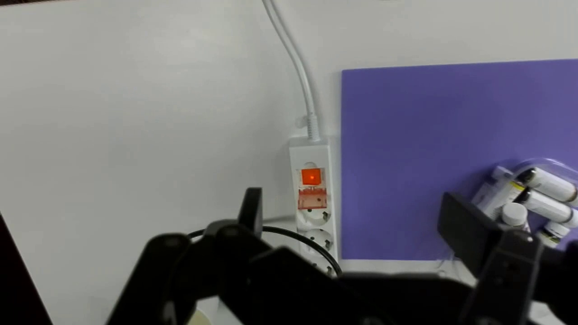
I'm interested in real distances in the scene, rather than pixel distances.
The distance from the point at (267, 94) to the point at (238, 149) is 3.1 inches.
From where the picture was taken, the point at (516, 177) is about 14.8 inches away.
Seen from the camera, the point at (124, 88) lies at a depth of 15.7 inches.
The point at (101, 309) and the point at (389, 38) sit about 23.3 inches from each other.
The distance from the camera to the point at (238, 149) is 16.5 inches.
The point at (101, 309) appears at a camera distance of 21.4 inches.
